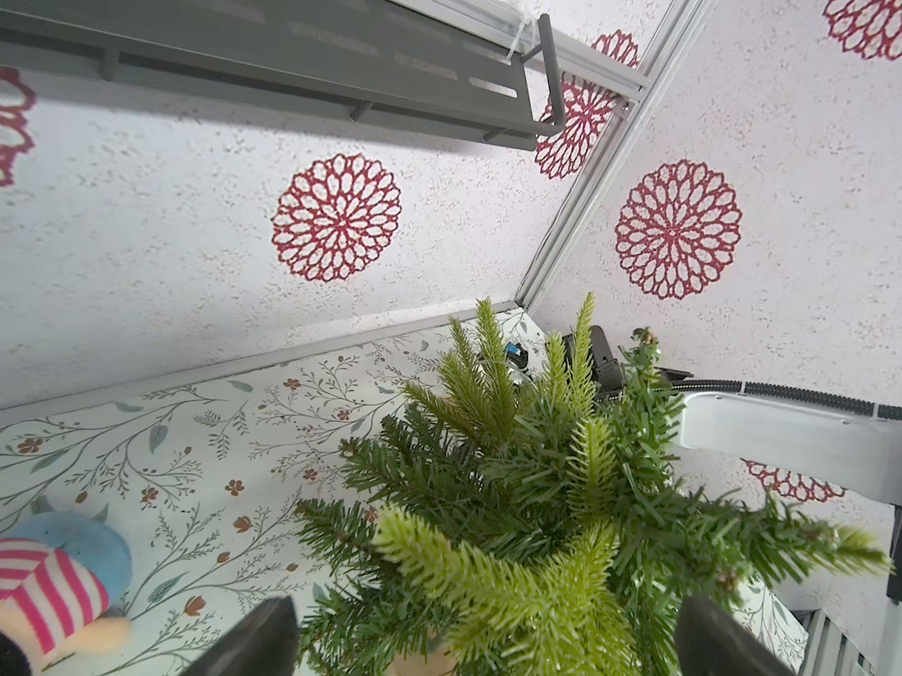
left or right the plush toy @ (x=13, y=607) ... left
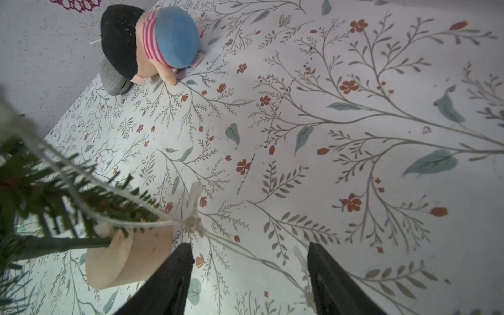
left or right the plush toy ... left
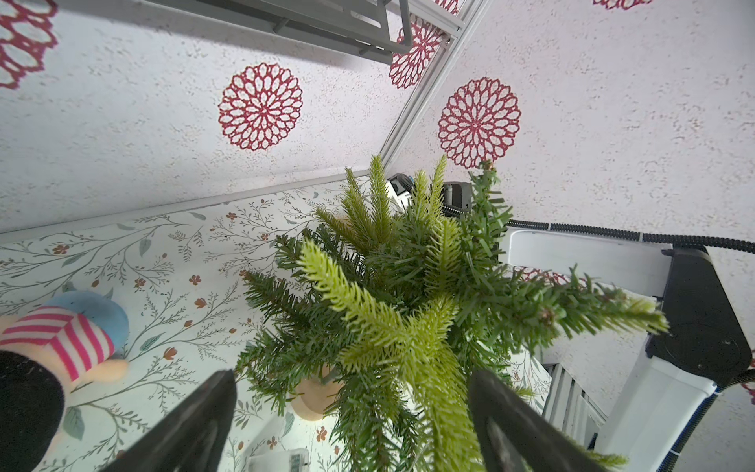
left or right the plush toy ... left
